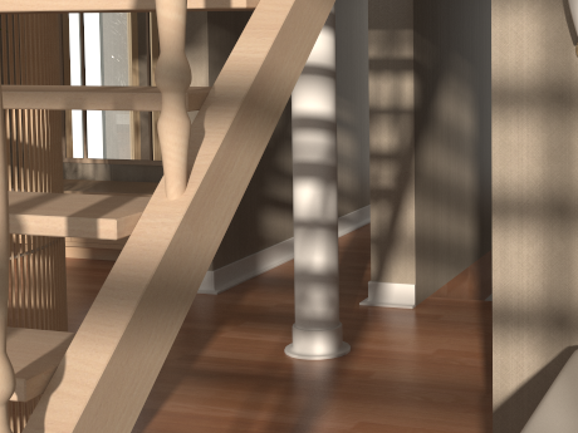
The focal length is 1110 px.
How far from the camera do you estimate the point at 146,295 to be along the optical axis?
1595mm

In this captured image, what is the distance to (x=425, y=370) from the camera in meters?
4.83

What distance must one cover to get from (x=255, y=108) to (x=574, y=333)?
1.78 meters

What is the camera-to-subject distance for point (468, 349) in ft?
16.8

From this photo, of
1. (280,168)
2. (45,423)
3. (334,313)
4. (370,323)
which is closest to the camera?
(45,423)

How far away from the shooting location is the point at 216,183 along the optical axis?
1760 millimetres

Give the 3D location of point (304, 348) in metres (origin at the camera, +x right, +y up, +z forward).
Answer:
(0.08, -0.59, 5.10)

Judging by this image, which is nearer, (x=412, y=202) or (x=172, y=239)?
(x=172, y=239)

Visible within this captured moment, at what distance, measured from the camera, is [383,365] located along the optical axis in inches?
194

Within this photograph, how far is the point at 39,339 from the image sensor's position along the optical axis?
5.47ft

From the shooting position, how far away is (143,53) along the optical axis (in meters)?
7.61

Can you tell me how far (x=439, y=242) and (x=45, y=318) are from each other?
3391 mm

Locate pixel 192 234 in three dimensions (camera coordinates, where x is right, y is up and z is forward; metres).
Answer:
(-0.14, -0.02, 1.70)

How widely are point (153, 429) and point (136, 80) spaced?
3.84 meters

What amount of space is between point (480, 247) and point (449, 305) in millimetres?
1277

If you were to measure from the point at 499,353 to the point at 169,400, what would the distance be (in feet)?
5.40

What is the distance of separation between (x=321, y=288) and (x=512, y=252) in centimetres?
181

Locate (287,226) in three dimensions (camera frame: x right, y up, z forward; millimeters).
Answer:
(-8, -63, 7289)

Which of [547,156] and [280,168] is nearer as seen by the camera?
[547,156]

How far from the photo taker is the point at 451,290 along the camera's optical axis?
655 centimetres

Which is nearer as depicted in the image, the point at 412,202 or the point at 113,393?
the point at 113,393

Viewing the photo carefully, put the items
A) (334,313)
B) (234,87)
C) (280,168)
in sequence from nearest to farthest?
(234,87) < (334,313) < (280,168)

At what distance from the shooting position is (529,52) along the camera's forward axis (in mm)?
3221
